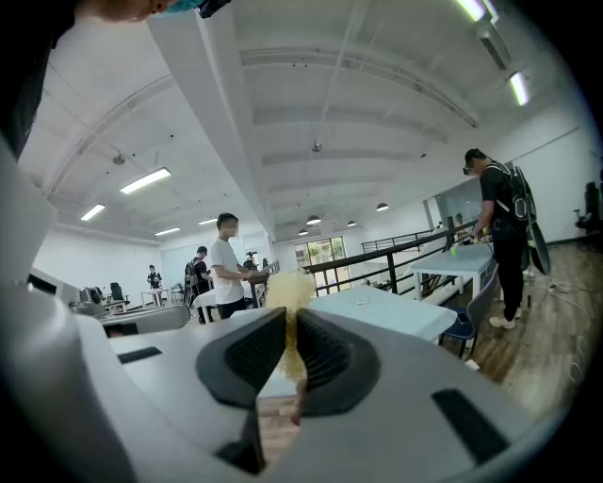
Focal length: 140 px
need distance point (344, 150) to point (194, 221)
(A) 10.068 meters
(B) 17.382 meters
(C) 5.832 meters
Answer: (C) 5.832 meters
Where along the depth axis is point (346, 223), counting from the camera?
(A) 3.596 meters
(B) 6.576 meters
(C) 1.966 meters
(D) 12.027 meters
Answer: (B) 6.576 meters
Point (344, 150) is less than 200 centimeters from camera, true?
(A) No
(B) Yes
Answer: (A) No
